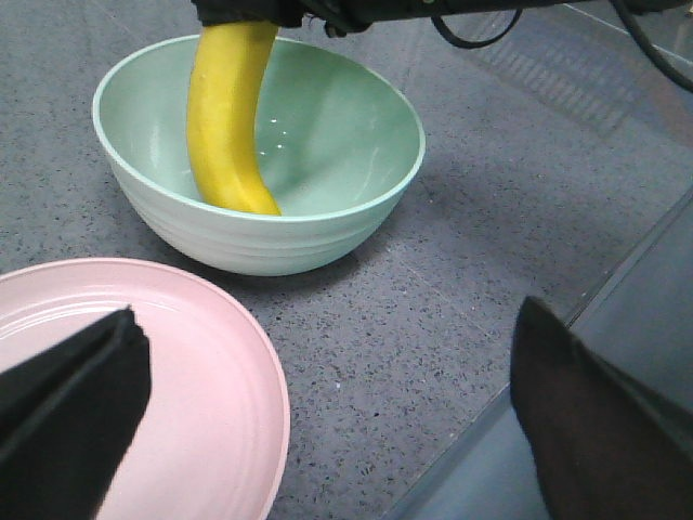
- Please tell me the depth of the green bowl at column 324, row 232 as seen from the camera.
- 275 millimeters
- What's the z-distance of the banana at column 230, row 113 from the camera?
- 299 millimeters
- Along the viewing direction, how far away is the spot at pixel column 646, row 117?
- 633 millimeters
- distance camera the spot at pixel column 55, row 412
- 70 millimeters
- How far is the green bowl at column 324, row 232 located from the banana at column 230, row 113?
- 89 millimeters
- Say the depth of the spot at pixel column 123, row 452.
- 91 millimeters
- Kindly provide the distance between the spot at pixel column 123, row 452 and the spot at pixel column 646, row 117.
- 692 millimeters
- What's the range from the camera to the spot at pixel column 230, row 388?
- 285 millimeters
